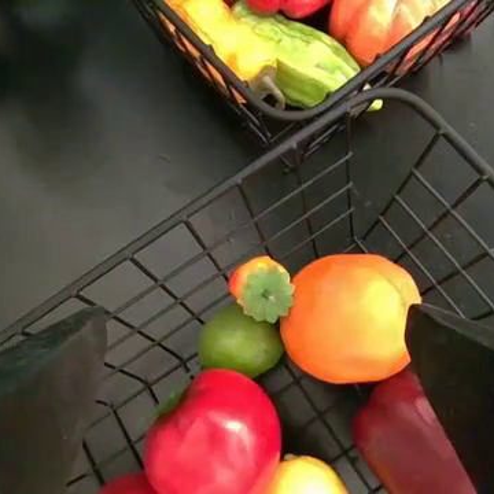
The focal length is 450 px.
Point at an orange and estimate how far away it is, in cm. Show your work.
Position in the image: (356, 292)
Edge pixels: (336, 383), (362, 254)
Apparent size = √((362 - 336)² + (383 - 254)²) = 132 px
Real size ≈ 7.0 cm
Depth = focal length · real size / apparent size = 450 · 7.0 / 132 = 23.9 cm
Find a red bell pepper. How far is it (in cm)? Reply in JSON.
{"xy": [401, 438], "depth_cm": 21.6}
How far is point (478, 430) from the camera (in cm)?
8.3
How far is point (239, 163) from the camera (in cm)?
33.3
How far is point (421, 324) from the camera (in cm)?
10.0
